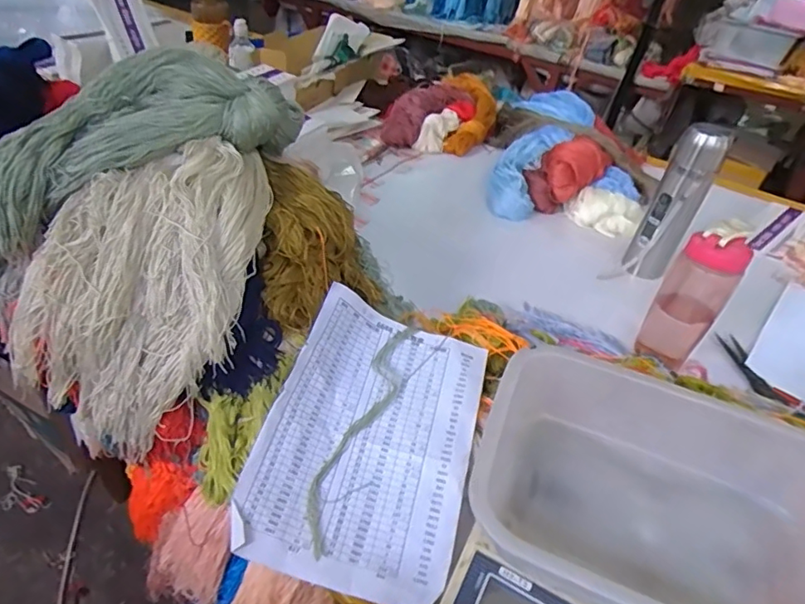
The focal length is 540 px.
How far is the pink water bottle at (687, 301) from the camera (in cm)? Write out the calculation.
Endpoints: (743, 235), (663, 363)
Actual size ≈ 18.5 cm
Apparent size = √((743 − 663)² + (363 − 235)²) = 151 px
Depth = focal length × actual size ÷ apparent size = 540 × 18.5 ÷ 151 = 66.2 cm
